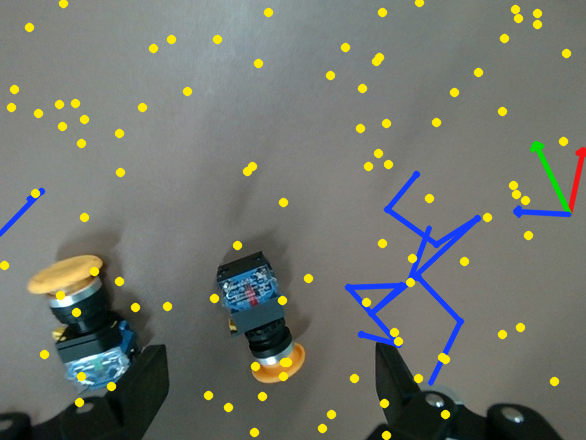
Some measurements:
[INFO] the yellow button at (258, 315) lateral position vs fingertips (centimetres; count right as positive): -1.2
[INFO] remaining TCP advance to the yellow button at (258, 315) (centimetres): 6.0
